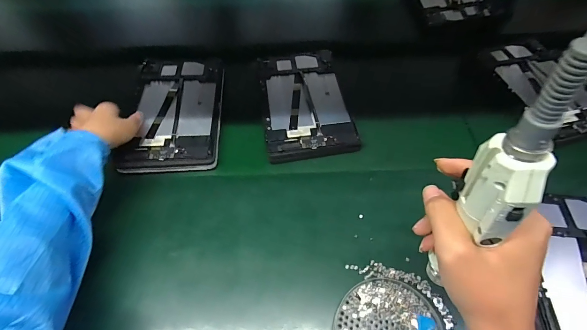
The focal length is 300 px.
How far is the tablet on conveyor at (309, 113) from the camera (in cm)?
53.4
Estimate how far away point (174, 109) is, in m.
0.516
